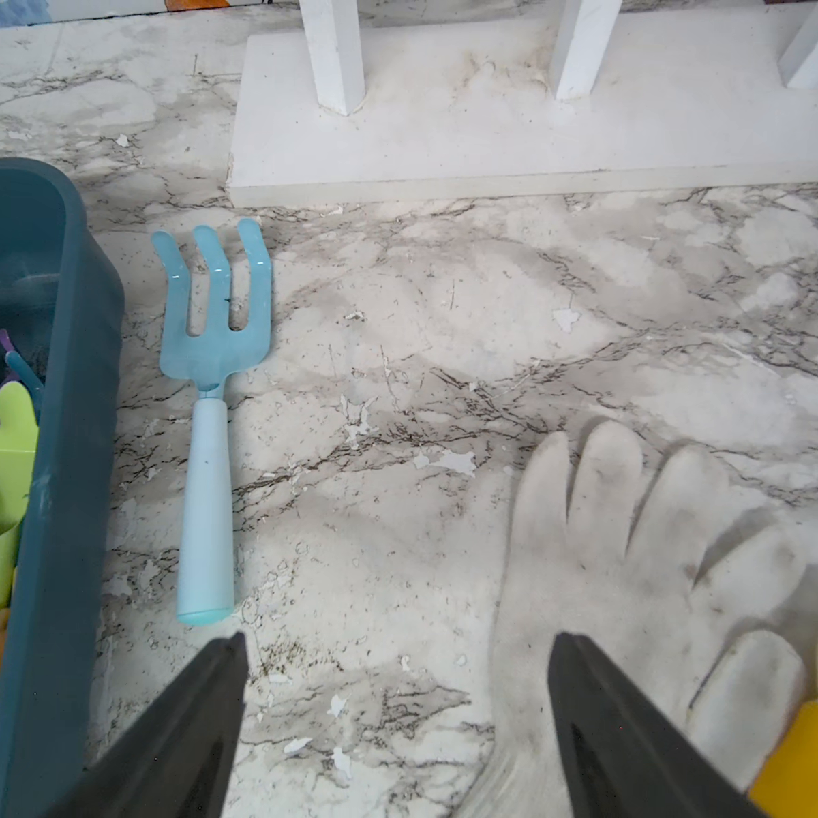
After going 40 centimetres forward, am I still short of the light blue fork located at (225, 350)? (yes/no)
no
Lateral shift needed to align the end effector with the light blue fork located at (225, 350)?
9.4 centimetres left
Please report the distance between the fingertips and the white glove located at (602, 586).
15.7 centimetres
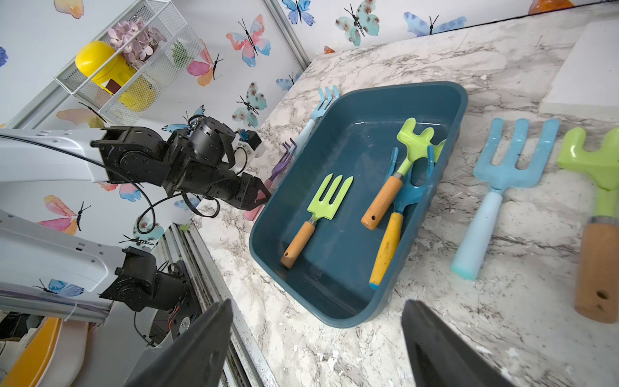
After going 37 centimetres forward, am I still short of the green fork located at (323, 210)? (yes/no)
no
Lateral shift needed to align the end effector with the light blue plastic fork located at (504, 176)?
23.9 centimetres right
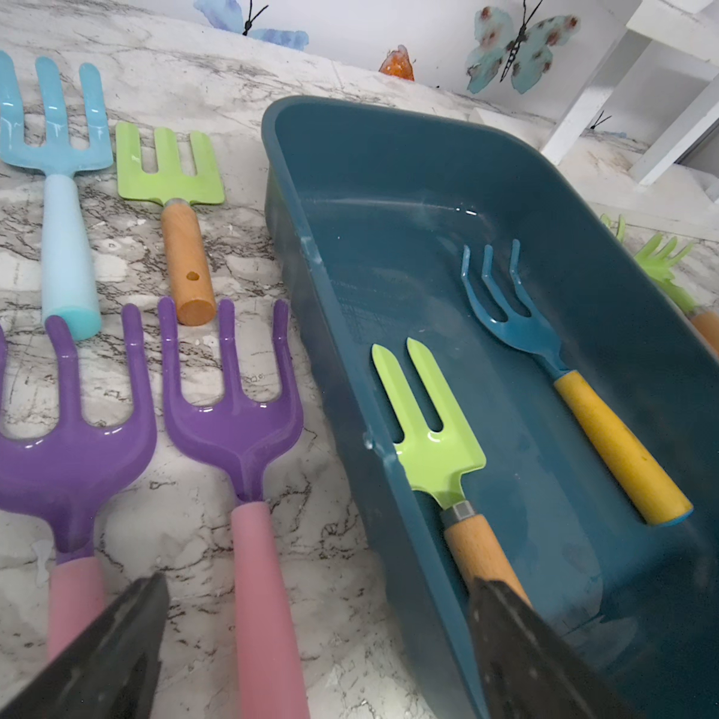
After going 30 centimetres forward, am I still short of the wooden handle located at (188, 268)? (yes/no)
no
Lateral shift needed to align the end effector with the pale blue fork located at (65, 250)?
12.9 centimetres left
